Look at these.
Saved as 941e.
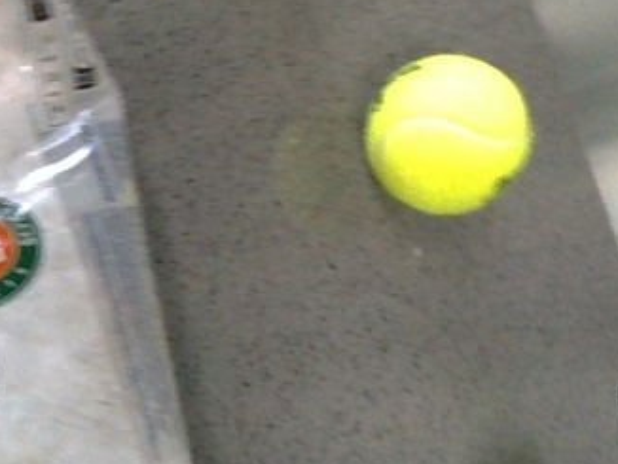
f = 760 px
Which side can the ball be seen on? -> right
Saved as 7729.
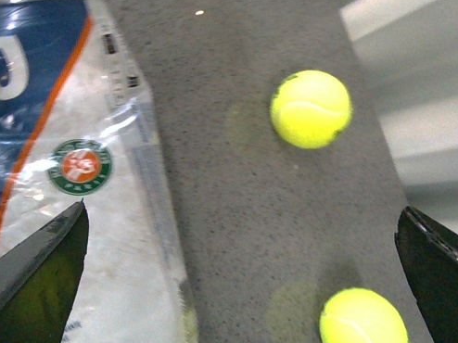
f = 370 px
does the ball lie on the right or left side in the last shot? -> right
